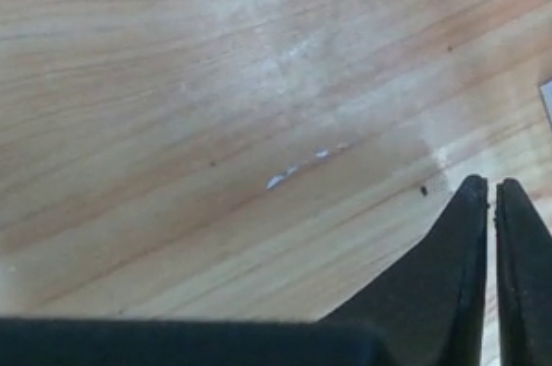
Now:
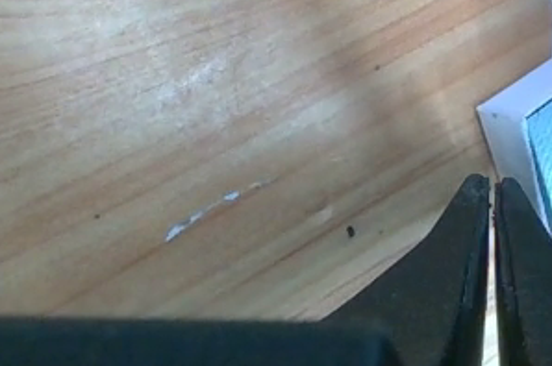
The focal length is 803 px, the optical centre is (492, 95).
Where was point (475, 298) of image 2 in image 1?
on the gripper
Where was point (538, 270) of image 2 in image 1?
on the gripper
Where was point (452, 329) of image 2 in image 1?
on the gripper
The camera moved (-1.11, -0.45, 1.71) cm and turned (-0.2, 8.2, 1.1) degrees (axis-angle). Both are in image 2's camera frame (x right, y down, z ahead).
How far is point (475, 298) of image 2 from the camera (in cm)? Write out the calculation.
Match in image 1: it moves with the camera, so can't triangulate
Estimated depth: about 8.9 cm
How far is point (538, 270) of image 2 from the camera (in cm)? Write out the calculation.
Match in image 1: it moves with the camera, so can't triangulate
Estimated depth: about 9.9 cm
